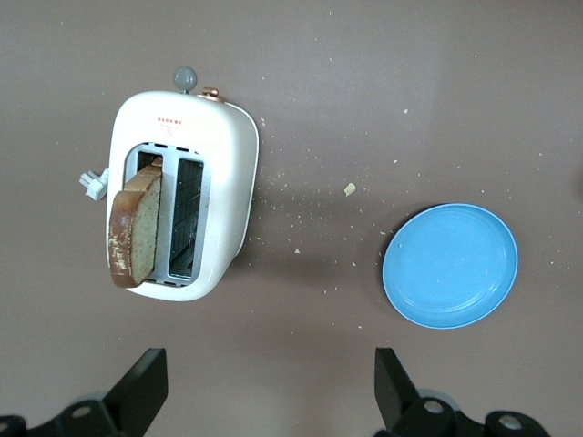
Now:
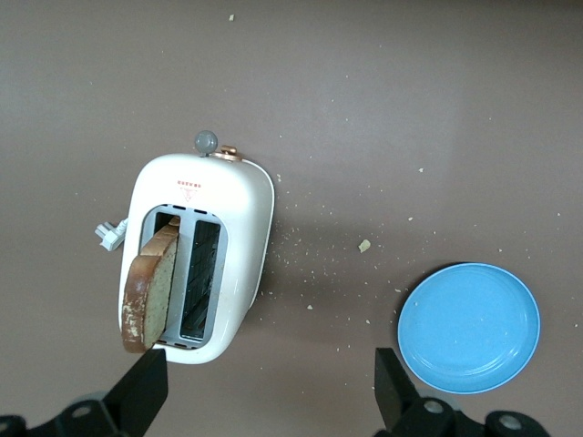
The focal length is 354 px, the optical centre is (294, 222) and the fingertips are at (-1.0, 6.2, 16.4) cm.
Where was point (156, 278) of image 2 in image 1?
[141, 213]
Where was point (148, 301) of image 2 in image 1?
[133, 235]
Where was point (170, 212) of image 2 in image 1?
[152, 151]
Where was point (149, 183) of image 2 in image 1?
[129, 120]
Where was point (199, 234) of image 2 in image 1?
[183, 173]
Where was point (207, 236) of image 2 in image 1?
[191, 178]
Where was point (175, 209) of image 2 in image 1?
[157, 148]
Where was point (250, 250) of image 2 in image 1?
[234, 190]
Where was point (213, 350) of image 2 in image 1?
[202, 287]
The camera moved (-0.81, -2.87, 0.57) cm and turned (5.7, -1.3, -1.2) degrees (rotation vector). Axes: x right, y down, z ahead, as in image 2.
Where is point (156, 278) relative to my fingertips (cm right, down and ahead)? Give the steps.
Same point in image 1: (141, 213)
Lens distortion: small
Corrected for the turn = (141, 213) rotated by (-5.7, 1.3, 1.2) degrees = (150, 245)
Shift in y = 245 - 278 = -33 px
Pixels from centre = 245 - 222 = 23 px
Depth = (focal length * move down - pixels from centre * move ahead) / shift = (354 * (-2.87) - 23 * 0.57) / (-33) = (-1015.98 - 13.11) / (-33) = -1029.09 / (-33) = 31.2 cm
Right of the camera = (x - centre x) * depth / focal length = (156 - 294) * 31.2 / 354 = -12.2 cm
Down from the camera = (y - centre y) * depth / focal length = (278 - 222) * 31.2 / 354 = 4.9 cm
Offset = (right, down, depth) - fingertips = (-12.2, 4.9, 31.2) - (-1.0, 6.2, 16.4) = (-11.2, -1.3, 14.8) cm
Between the fingers? no
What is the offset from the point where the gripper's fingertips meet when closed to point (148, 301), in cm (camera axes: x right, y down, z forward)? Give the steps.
Same point in image 1: (133, 235)
Lens distortion: small
Corrected for the turn = (133, 235) rotated by (-5.7, 1.3, 1.2) degrees = (141, 267)
Shift in y = 267 - 301 = -34 px
Pixels from centre = 267 - 222 = 45 px
Depth = (focal length * move down - pixels from centre * move ahead) / shift = (354 * (-2.87) - 45 * 0.57) / (-34) = (-1015.98 - 25.65) / (-34) = -1041.63 / (-34) = 30.6 cm
Right of the camera: about -12.8 cm
Down from the camera: about 6.9 cm
Offset = (right, down, depth) - fingertips = (-12.8, 6.9, 30.6) - (-1.0, 6.2, 16.4) = (-11.8, 0.7, 14.2) cm
Between the fingers? no
